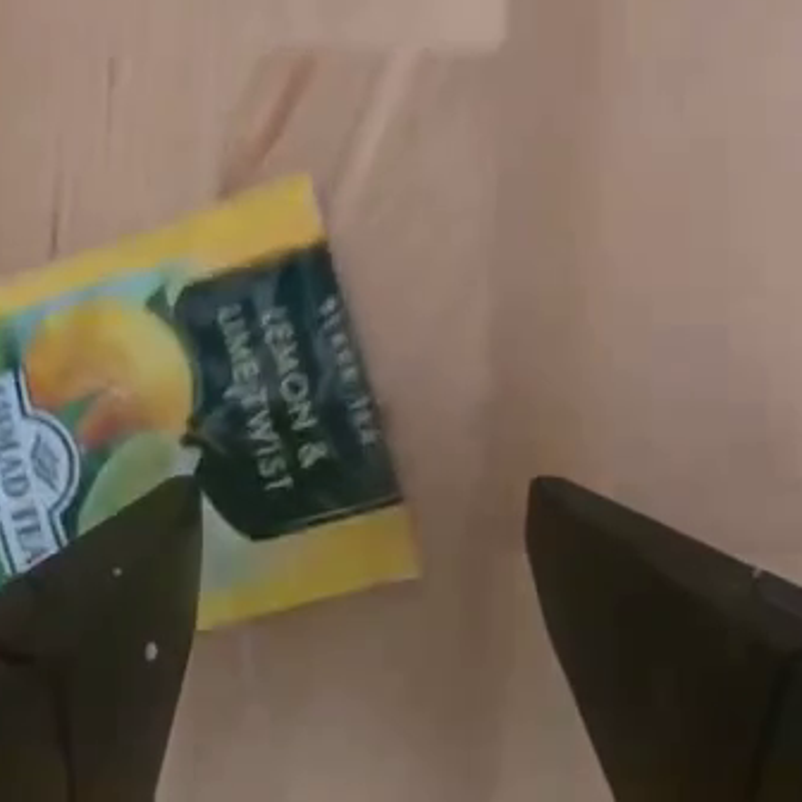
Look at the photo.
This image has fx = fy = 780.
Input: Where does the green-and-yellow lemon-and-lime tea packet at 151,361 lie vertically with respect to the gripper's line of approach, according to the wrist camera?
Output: Roughly 13mm up.
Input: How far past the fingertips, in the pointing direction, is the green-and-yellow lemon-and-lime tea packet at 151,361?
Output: Estimated 25mm.
